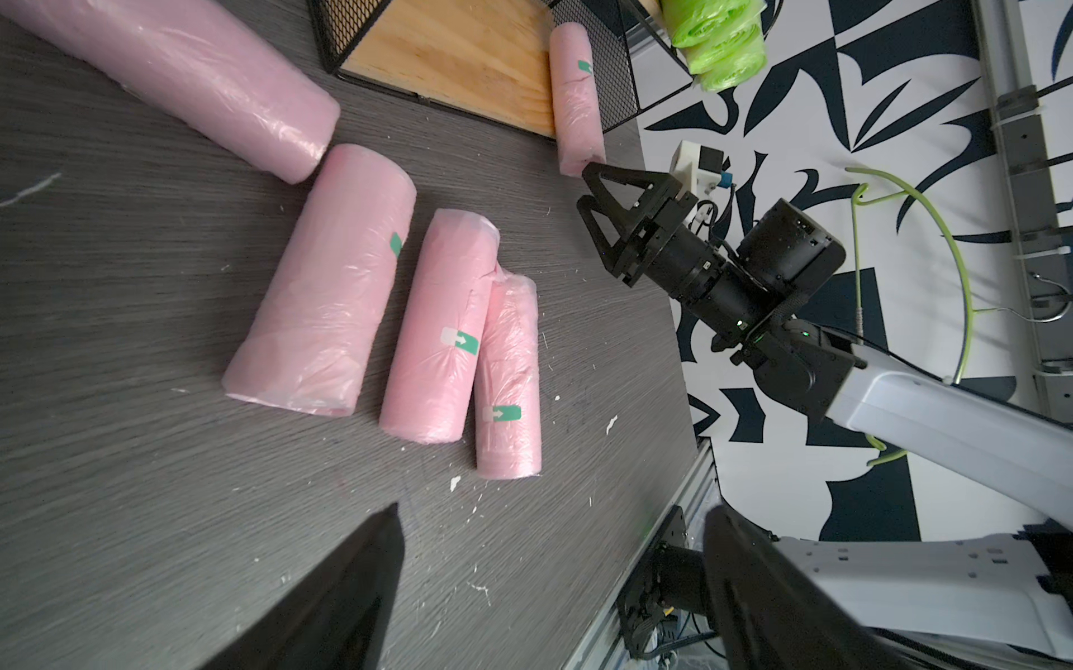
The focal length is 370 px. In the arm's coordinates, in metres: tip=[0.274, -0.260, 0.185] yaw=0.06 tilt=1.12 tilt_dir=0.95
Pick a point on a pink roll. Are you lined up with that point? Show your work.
Pink roll: pixel (299, 361)
Where the gripper would land, going straight down: (290, 491)
Error right in the picture ≈ -0.023 m, after correcting for the viewing angle (in raw pixels, the point is right of the landing spot)
Error up in the picture ≈ 0.054 m
Picture right, in the arm's axes = (cos(yaw), sin(yaw)) = (cos(0.06), sin(0.06)) = (0.998, 0.060)
Picture up, in the arm's axes = (-sin(yaw), cos(yaw)) = (-0.060, 0.998)
Move = error right * picture right + error up * picture up = -0.023 * (0.998, 0.060) + 0.054 * (-0.060, 0.998) = (-0.026, 0.053) m
New position = tip + move = (0.274, -0.260) + (-0.026, 0.053) = (0.248, -0.207) m
Distance to move = sqrt((-0.026)^2 + 0.053^2) = 0.059 m
Lined up (within 0.02 m)? 0.059 >= 0.02, so no
